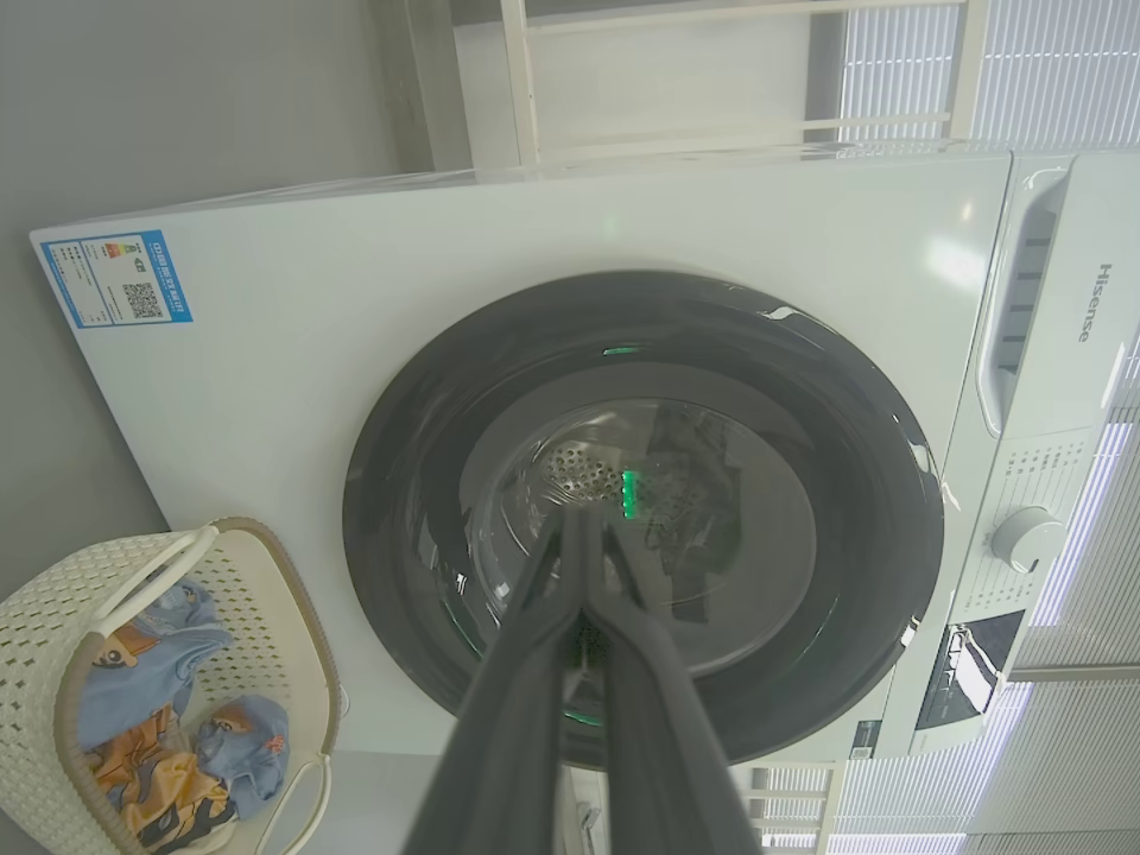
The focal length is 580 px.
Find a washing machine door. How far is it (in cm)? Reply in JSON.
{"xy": [409, 475], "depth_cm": 45.6}
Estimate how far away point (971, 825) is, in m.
2.435
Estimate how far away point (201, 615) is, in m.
0.517
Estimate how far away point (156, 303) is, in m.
0.436
